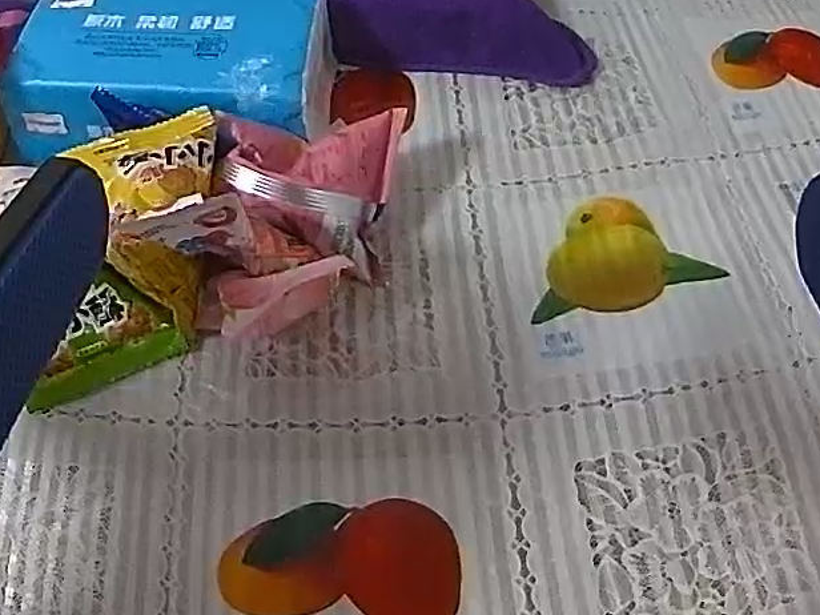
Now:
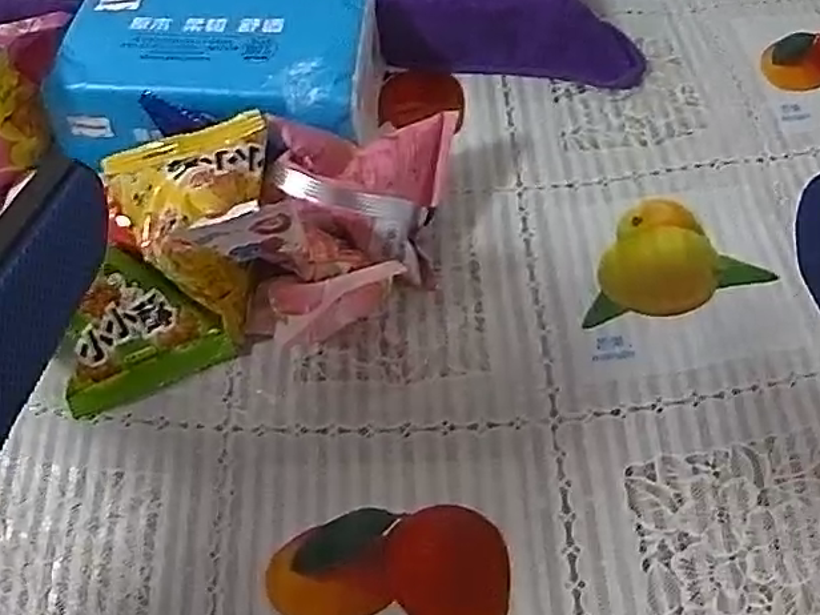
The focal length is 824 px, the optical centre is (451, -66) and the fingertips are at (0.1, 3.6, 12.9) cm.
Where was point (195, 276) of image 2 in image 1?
[144, 270]
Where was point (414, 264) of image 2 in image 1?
[363, 259]
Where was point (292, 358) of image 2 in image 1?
[242, 353]
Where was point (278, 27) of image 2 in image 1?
[230, 24]
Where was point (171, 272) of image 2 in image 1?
[121, 266]
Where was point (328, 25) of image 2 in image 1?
[279, 23]
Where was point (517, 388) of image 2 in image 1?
[465, 383]
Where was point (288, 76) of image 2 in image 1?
[238, 73]
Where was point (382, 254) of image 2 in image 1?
[330, 249]
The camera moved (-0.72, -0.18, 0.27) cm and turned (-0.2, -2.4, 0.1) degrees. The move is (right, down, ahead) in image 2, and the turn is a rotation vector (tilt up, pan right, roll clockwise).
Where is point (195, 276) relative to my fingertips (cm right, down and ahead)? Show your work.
Match in image 1: (144, 270)
Lens distortion: too large to triangulate
Estimated depth ≈ 27.4 cm
Right of the camera ≈ -9.4 cm
Down from the camera ≈ 12.6 cm
From the fingertips = (right, down, depth) − fingertips = (-9.4, 12.6, 27.4) − (0.1, 3.6, 12.9) = (-9.5, 9.0, 14.5) cm
Between the fingers? no
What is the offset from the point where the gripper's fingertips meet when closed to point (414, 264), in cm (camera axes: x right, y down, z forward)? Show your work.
Match in image 1: (363, 259)
Lens distortion: too large to triangulate
Estimated depth ≈ 32.2 cm
Right of the camera ≈ -1.5 cm
Down from the camera ≈ 13.7 cm
From the fingertips = (right, down, depth) − fingertips = (-1.5, 13.7, 32.2) − (0.1, 3.6, 12.9) = (-1.6, 10.1, 19.3) cm
Between the fingers? no
